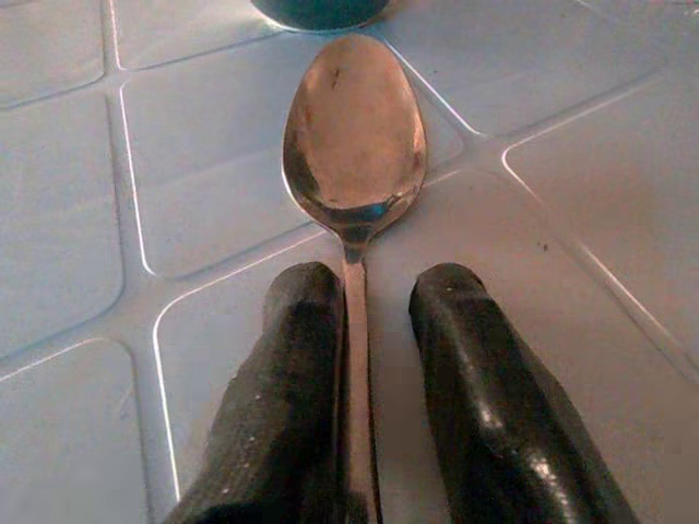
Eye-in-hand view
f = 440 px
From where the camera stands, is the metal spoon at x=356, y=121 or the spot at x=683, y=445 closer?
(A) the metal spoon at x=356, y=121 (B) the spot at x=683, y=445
B
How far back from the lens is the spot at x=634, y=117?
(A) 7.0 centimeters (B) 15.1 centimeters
B
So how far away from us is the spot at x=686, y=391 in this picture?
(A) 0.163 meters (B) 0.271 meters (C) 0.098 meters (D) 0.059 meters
C
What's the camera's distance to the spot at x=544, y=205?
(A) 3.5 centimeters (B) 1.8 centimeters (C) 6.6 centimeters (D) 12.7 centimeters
D
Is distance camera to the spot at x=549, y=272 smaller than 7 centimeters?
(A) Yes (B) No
B
